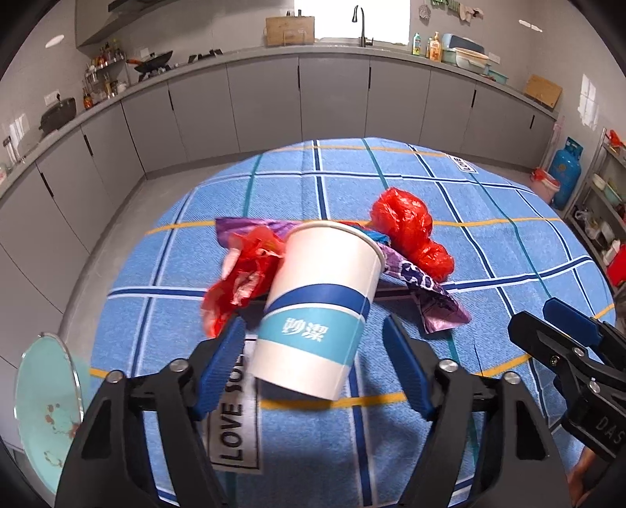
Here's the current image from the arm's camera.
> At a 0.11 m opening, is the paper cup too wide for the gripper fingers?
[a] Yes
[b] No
b
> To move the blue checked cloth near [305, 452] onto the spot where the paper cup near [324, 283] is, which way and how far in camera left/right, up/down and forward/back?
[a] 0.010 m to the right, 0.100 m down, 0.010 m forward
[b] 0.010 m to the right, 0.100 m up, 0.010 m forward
b
